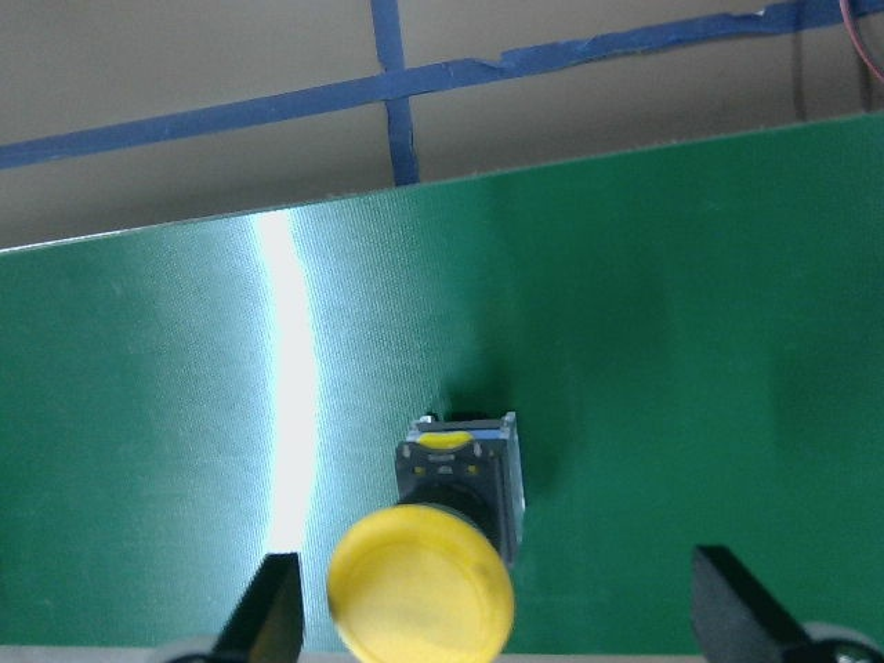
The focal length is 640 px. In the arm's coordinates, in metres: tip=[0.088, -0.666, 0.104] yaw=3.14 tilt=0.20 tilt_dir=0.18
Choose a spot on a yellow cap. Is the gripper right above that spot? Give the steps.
Yellow cap: at (421, 587)
Spot straight below the gripper: (492, 562)
Offset right in the image ~ -0.012 m
Offset up in the image ~ 0.007 m (measured parallel to the ground, though from here the point appears below the landing spot)
Image right, in the arm's axes = (cos(yaw), sin(yaw)) = (cos(3.14), sin(3.14)) = (-1.000, 0.002)
Image up, in the arm's axes = (-sin(yaw), cos(yaw)) = (-0.002, -1.000)
Move = offset right * image right + offset up * image up = -0.012 * (-1.000, 0.002) + 0.007 * (-0.002, -1.000) = (0.012, -0.007) m
New position = tip + move = (0.088, -0.666) + (0.012, -0.007) = (0.100, -0.673) m
Length of the move = sqrt(0.012**2 + (-0.007)**2) = 0.014 m
Lined up (within 0.02 m)? 0.014 < 0.02, so yes
